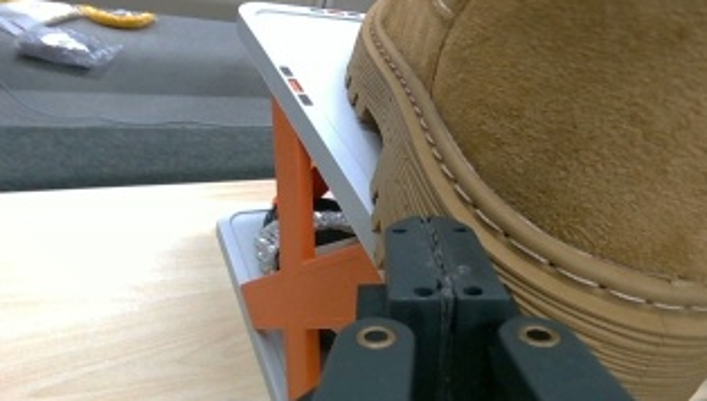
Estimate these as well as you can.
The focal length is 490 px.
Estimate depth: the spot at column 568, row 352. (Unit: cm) Approximately 6.4 cm
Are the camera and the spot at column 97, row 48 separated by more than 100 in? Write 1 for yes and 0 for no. 0
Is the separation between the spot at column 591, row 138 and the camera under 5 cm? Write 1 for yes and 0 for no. 0
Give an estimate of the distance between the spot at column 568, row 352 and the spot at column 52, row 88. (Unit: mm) Approximately 1805 mm
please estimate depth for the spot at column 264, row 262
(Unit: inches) Approximately 12.7 in
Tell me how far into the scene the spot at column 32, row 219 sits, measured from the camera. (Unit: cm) Approximately 35.2 cm
